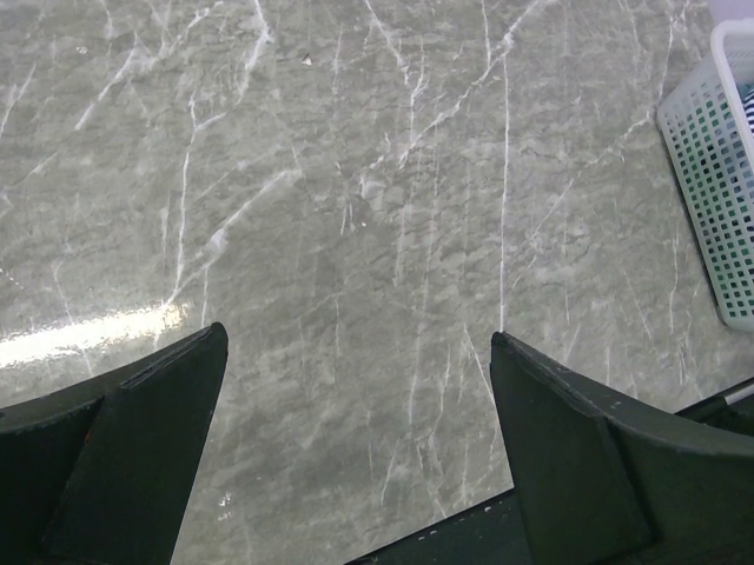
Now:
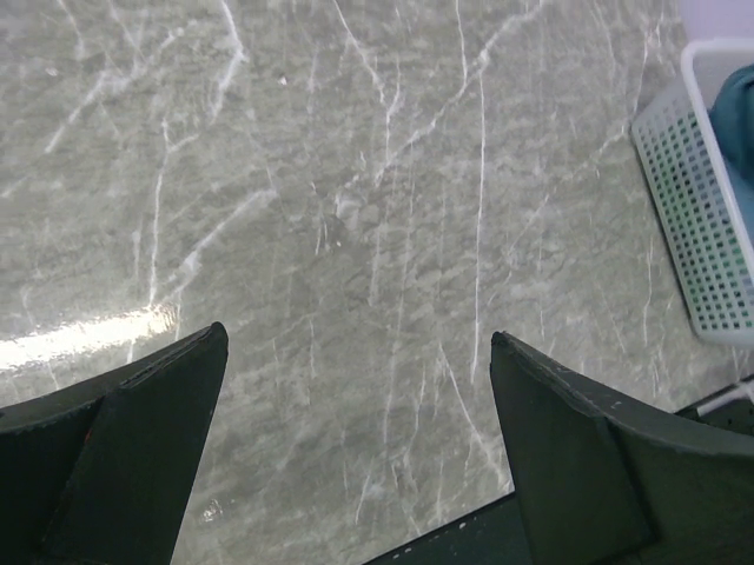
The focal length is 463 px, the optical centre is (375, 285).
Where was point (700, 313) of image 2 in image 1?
[728, 300]
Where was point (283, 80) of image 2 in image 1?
[308, 61]
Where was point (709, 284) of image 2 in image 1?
[738, 270]
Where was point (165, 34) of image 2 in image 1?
[192, 14]
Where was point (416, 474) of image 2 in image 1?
[441, 456]
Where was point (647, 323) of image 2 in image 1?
[673, 309]
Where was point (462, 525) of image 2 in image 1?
[487, 509]
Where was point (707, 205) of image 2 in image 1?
[737, 188]
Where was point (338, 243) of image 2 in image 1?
[363, 223]
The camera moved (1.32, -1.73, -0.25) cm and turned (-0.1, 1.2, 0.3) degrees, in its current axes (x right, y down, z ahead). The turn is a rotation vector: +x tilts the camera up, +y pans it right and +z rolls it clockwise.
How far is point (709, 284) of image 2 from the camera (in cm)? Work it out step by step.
Same point in image 1: (738, 270)
Lens distortion: small
Without the rotation = (738, 270) rotated by (0.1, -1.2, -0.3) degrees = (723, 268)
Parallax in y = 268 − 284 = -16 px
Pixels from centre = 268 − 285 = -17 px
Depth = (focal length × move down − pixels from centre × move ahead) ÷ parallax = (463 × (-1.73) − (-17) × (-0.25)) ÷ (-16) = (-800.99 − 4.25) ÷ (-16) = -805.24 ÷ (-16) = 50.3 cm
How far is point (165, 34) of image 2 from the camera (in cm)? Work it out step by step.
Same point in image 1: (192, 14)
Lens distortion: small
Without the rotation = (192, 14) rotated by (0.1, -1.2, -0.3) degrees = (179, 12)
Parallax in y = 12 − 34 = -22 px
Pixels from centre = 12 − 285 = -273 px
Depth = (focal length × move down − pixels from centre × move ahead) ÷ parallax = (463 × (-1.73) − (-273) × (-0.25)) ÷ (-22) = (-800.99 − 68.25) ÷ (-22) = -869.24 ÷ (-22) = 39.5 cm
